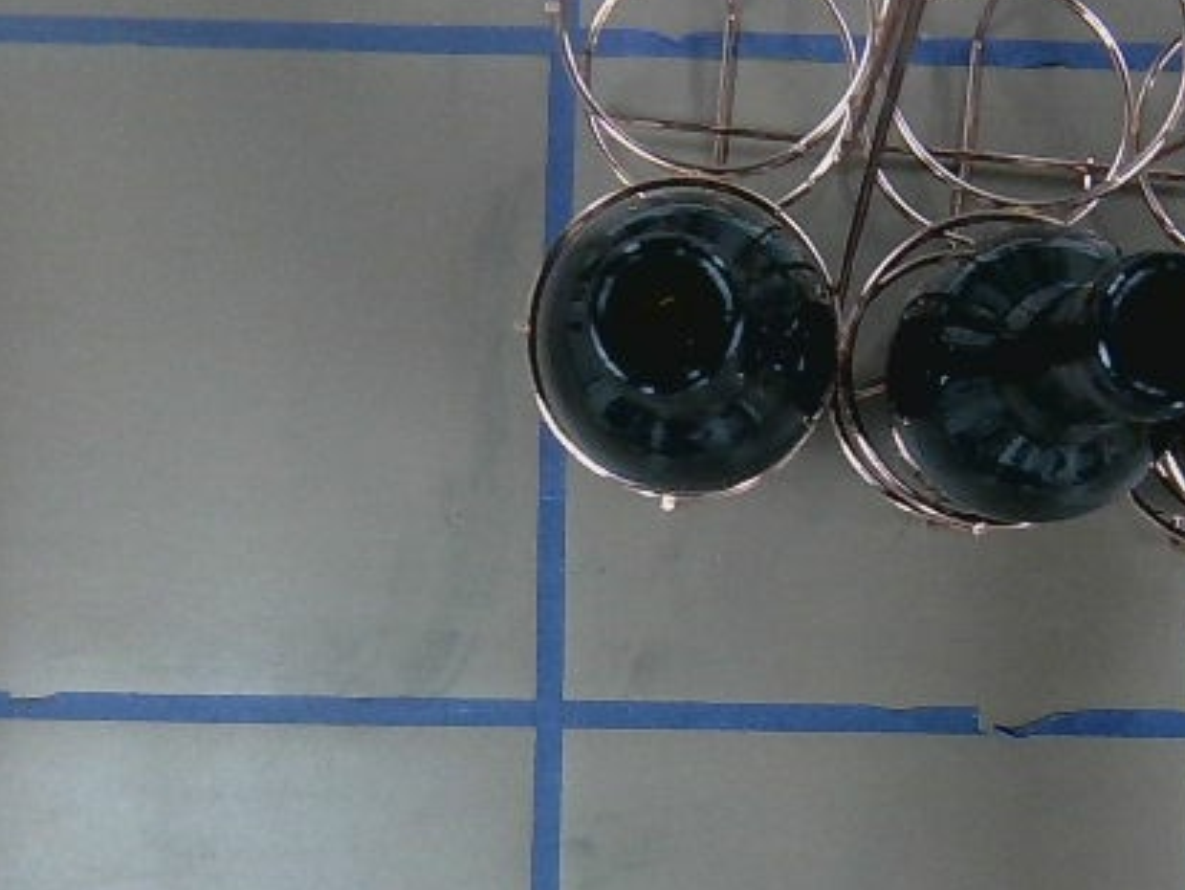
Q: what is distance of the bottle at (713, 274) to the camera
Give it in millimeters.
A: About 225 mm from the camera.
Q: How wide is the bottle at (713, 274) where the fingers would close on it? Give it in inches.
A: About 3.0 in, judging by the image.
